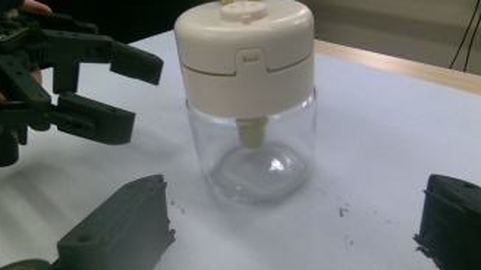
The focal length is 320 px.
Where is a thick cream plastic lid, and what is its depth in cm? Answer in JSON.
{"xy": [245, 40], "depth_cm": 15.1}
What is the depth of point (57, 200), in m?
0.234
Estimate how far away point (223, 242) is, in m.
0.196
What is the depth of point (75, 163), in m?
0.268
